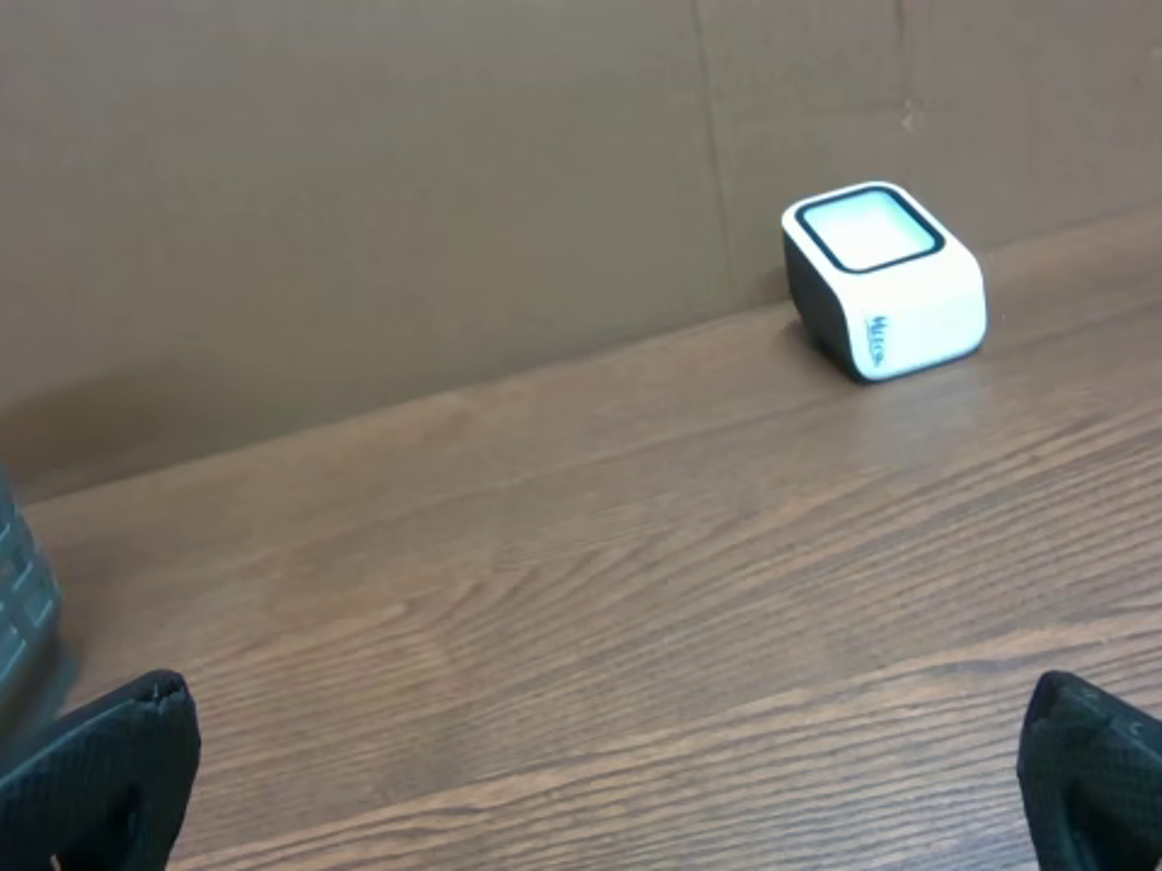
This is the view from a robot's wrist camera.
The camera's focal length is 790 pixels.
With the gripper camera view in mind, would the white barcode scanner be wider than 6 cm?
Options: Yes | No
Yes

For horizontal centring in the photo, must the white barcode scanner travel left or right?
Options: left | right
left

